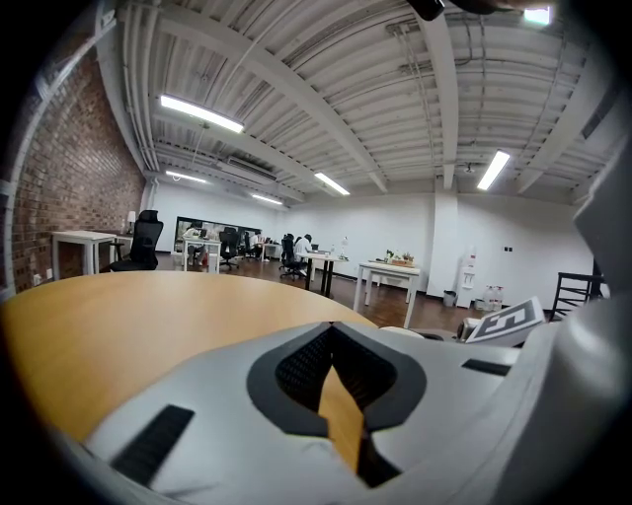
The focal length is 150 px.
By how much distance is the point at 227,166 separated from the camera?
294.6 cm

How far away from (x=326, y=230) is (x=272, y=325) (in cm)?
457.5

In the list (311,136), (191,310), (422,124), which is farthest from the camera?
(311,136)

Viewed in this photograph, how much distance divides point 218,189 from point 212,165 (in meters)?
1.01

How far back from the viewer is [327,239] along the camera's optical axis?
15.742 feet

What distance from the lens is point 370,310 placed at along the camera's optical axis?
7.337 feet

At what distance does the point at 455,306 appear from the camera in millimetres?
2530

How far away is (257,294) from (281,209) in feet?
17.08

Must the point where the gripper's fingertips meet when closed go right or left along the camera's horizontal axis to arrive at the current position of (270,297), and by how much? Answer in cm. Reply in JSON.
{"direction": "left", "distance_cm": 20.2}

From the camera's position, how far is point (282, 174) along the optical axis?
4005mm

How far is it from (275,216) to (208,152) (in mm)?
2982

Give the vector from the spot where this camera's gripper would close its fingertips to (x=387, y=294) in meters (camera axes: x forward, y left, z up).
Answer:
(2.998, -1.393, -0.941)

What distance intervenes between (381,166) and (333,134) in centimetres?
167.0

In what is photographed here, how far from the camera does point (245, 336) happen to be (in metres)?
0.28

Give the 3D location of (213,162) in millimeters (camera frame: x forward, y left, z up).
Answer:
(2859, 2730, 2169)

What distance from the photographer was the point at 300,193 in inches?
203.03

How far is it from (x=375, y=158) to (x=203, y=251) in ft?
15.81

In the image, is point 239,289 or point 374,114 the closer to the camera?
point 239,289

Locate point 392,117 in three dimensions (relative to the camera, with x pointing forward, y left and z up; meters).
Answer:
(1.689, -1.022, 2.000)

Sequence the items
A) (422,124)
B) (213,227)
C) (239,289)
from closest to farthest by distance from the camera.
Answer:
(239,289), (422,124), (213,227)

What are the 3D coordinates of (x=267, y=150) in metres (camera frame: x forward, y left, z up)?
(2.719, 1.226, 2.131)

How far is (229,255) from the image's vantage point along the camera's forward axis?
340.3 centimetres

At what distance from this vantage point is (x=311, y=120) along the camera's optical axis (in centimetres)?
197.8

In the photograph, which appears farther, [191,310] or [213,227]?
[213,227]

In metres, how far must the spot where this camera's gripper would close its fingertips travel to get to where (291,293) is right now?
0.50

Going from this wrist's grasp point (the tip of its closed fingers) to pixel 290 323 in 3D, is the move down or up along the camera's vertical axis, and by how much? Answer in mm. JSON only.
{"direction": "down", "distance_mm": 144}

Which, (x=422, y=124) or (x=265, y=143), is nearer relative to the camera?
(x=422, y=124)
